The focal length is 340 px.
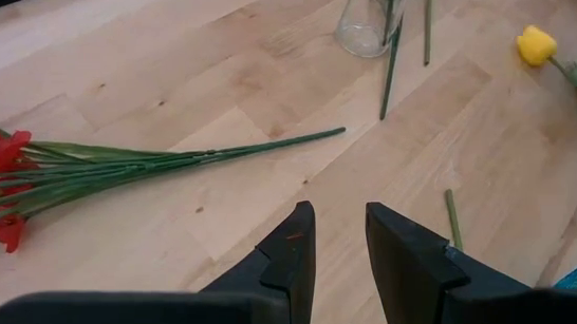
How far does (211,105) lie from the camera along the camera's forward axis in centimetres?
30.4

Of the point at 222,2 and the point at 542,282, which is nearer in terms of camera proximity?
the point at 542,282

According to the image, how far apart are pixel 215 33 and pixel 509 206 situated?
1.065 feet

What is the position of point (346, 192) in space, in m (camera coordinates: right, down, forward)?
(0.048, 0.026, 0.283)

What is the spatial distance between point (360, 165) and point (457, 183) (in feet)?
0.301

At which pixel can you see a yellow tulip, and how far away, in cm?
(537, 45), 38.2 cm

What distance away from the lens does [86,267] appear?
0.761 ft

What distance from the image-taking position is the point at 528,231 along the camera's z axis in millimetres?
292

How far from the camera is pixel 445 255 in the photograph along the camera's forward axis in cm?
6.7

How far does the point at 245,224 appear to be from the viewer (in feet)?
0.853

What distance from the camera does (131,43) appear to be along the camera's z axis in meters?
0.320

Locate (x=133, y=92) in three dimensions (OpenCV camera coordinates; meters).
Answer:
(-0.132, -0.059, 0.297)

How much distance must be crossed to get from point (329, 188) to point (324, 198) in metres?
0.010

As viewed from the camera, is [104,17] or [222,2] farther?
[222,2]

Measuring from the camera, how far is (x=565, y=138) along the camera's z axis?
34.9cm

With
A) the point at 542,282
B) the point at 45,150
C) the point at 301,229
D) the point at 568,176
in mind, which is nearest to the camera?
the point at 301,229

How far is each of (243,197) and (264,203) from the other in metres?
0.017

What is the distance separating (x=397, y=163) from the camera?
30.4cm
